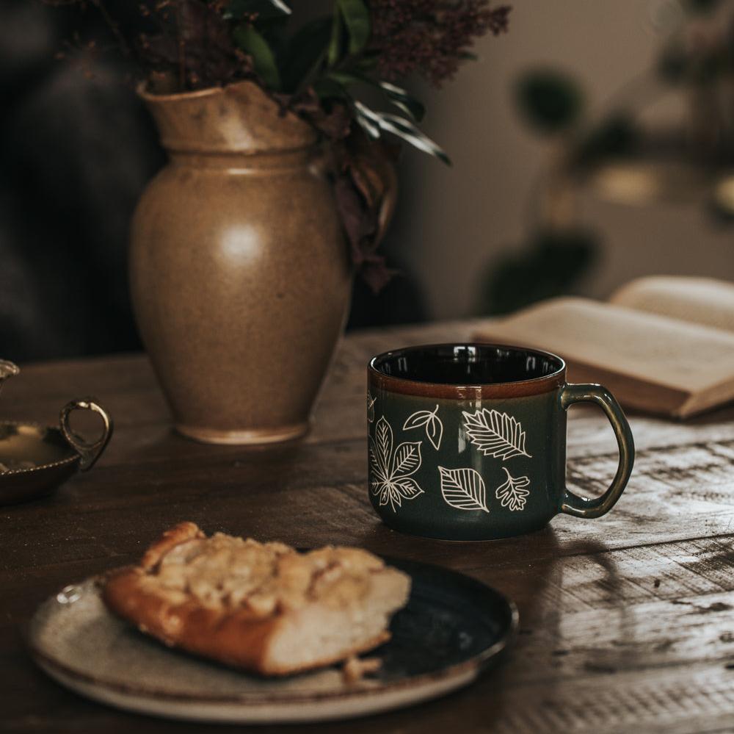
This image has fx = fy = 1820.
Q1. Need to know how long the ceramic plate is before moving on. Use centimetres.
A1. roughly 19.8 centimetres

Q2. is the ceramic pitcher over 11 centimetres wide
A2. yes

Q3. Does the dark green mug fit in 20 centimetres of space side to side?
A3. yes

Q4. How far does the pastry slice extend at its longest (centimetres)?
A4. roughly 12.8 centimetres

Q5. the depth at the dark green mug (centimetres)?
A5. roughly 94.1 centimetres

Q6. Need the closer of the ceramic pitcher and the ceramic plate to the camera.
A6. the ceramic plate

